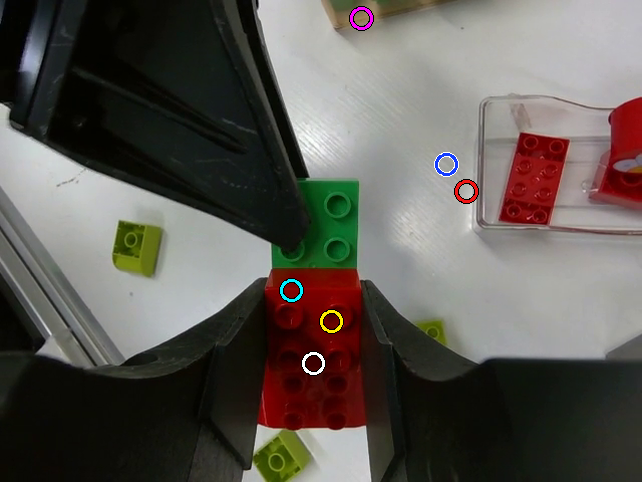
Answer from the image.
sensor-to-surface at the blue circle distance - 302 millimeters.
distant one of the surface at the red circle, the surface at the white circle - The surface at the red circle.
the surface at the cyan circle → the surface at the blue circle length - 216 millimeters.
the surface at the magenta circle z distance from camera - 323 millimeters.
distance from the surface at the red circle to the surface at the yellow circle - 208 millimeters.
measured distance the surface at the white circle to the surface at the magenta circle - 295 millimeters.
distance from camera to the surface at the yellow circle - 127 millimeters.
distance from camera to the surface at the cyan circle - 127 millimeters.
